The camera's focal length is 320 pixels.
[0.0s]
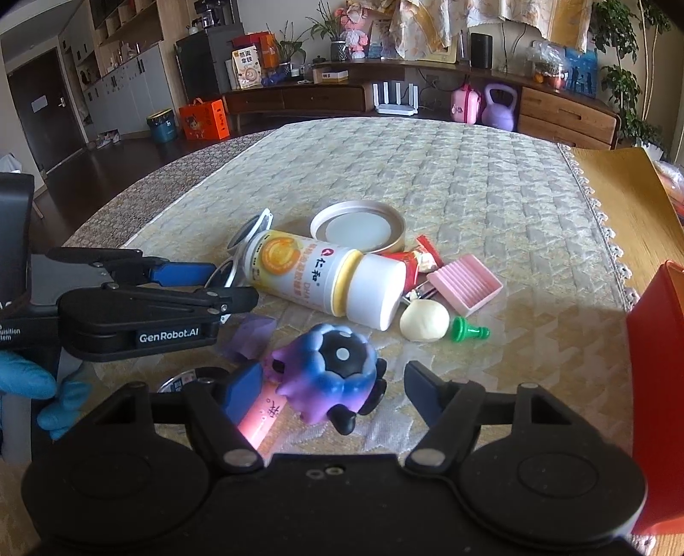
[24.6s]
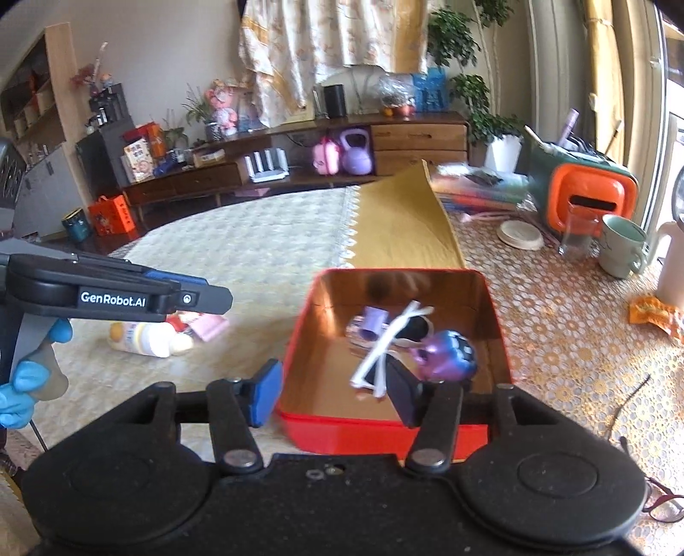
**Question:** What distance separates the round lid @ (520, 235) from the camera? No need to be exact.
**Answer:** 459 mm.

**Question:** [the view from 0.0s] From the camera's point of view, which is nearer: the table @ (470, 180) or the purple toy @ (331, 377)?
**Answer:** The purple toy.

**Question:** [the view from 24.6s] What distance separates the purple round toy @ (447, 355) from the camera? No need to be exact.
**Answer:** 247 mm.

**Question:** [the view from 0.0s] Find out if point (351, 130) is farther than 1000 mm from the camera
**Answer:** No.

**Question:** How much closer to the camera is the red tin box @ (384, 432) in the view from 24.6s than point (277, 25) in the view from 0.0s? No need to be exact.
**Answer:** 1477 mm.

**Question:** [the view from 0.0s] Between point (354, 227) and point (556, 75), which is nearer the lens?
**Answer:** Point (354, 227).

